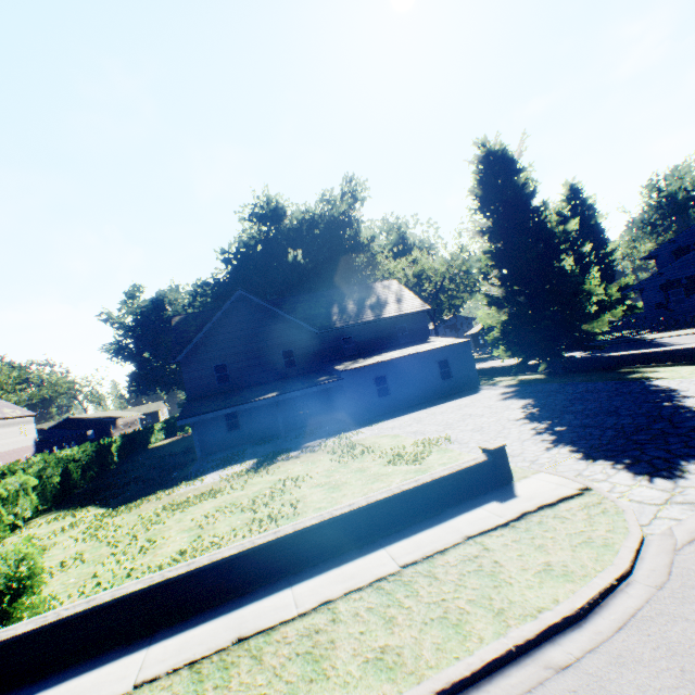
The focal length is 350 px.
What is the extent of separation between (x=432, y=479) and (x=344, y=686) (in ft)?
13.8

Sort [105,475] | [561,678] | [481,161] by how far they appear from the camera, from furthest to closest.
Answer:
[105,475], [481,161], [561,678]

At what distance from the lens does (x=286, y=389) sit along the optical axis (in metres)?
22.4

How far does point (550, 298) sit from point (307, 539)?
19358 mm

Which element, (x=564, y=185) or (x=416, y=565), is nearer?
(x=416, y=565)

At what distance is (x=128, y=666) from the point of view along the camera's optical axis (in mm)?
5027

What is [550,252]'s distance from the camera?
69.1 ft

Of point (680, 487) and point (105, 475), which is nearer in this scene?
point (680, 487)

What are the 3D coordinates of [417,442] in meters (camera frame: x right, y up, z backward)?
(2.77, -3.76, -13.77)

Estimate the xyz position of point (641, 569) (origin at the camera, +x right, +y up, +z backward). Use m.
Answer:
(3.91, -2.95, -4.62)

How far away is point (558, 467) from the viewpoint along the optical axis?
839 centimetres

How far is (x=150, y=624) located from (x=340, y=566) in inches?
129

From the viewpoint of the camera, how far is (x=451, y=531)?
654 centimetres

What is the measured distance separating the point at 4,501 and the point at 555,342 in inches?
1185

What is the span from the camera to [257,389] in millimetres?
23953

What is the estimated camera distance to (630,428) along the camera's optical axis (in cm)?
985

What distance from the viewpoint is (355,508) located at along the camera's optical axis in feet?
22.9

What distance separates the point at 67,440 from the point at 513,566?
61468 mm

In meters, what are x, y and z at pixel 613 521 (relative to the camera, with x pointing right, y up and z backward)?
(4.32, -2.83, -5.65)

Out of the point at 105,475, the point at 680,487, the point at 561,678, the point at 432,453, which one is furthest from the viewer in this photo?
the point at 105,475

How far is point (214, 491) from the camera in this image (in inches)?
543

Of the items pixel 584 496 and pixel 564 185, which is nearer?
pixel 584 496

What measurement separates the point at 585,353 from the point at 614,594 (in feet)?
99.3
